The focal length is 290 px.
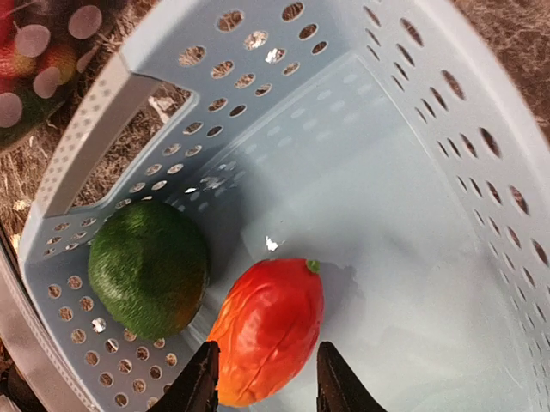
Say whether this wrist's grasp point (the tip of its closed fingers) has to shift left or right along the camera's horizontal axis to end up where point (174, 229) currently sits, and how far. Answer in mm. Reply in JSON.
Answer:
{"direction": "left", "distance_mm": 42}

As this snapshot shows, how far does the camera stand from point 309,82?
126 millimetres

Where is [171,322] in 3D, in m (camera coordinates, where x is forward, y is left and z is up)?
(0.126, 0.045, -0.054)

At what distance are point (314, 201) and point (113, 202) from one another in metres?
0.098

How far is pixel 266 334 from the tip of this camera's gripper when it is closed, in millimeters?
13

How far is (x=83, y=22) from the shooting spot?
0.505ft

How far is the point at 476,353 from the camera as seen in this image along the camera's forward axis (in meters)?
0.115

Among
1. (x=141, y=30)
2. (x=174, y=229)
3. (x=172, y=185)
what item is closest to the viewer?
(x=141, y=30)

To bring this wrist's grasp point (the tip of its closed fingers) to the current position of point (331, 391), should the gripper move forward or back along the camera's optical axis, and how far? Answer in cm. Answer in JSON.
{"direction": "back", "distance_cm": 1.9}

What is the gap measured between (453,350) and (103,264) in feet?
0.579

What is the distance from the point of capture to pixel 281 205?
0.473 feet

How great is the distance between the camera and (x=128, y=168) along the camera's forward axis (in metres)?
0.119

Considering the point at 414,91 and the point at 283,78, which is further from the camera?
the point at 283,78

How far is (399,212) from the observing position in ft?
0.402

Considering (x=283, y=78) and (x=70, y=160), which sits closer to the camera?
(x=70, y=160)

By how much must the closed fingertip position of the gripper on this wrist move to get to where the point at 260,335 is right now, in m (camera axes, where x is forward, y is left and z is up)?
(0.013, 0.003, 0.002)

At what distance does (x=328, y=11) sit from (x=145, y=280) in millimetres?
123

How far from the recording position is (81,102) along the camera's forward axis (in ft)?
0.655

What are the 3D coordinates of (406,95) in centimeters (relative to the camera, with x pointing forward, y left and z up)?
(9.4, -5.1, 4.1)

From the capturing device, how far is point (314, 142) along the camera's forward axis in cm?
13.2

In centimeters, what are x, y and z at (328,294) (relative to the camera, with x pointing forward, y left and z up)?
(14.3, -3.1, -4.5)

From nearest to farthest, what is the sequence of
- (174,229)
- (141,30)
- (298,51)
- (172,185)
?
(141,30) < (298,51) < (174,229) < (172,185)

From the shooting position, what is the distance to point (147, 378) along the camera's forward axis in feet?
0.493

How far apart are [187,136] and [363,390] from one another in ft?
0.364

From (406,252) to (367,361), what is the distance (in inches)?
2.65

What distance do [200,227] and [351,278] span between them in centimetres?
8.8

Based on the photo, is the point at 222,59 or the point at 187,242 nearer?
the point at 222,59
